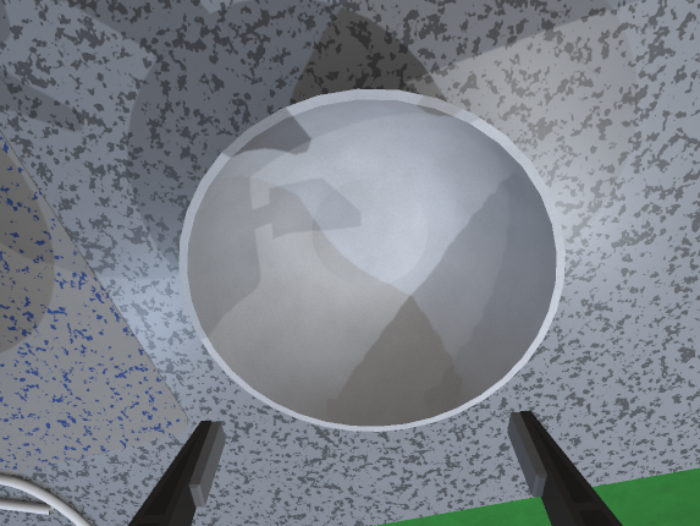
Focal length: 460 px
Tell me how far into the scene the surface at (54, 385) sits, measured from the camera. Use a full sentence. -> In camera coordinates, the surface at (54, 385) has a depth of 26.9 cm.
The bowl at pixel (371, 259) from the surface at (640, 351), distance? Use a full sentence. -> The Euclidean distance from the bowl at pixel (371, 259) to the surface at (640, 351) measures 15.9 cm.
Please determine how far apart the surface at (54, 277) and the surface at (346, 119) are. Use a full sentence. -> The direct distance between the surface at (54, 277) and the surface at (346, 119) works out to 17.5 cm.
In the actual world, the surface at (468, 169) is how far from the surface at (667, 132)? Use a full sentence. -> The direct distance between the surface at (468, 169) and the surface at (667, 132) works out to 9.2 cm.
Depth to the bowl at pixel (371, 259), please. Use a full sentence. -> The scene depth at the bowl at pixel (371, 259) is 22.3 cm.
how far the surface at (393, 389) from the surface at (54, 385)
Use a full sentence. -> The surface at (393, 389) and the surface at (54, 385) sit about 20.3 cm from each other.
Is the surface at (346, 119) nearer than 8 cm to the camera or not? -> No
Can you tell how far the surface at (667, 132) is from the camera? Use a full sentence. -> Measured from the camera, the surface at (667, 132) is 19.6 cm away.
